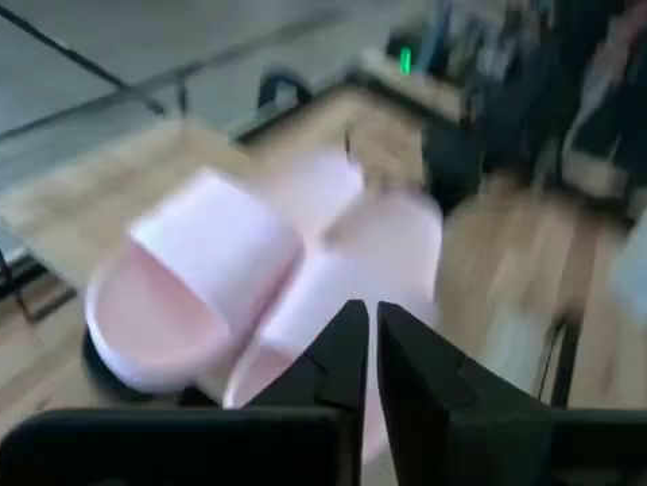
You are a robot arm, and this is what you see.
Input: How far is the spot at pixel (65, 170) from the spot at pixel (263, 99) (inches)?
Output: ~19.8 inches
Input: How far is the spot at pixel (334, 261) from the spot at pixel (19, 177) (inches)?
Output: ~74.9 inches
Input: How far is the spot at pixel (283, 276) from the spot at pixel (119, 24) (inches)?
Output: ~118.6 inches
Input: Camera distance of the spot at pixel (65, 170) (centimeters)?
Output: ~36.4 centimeters
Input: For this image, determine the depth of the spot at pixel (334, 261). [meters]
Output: ~0.272 meters
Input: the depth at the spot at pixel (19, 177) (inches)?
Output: ~68.1 inches
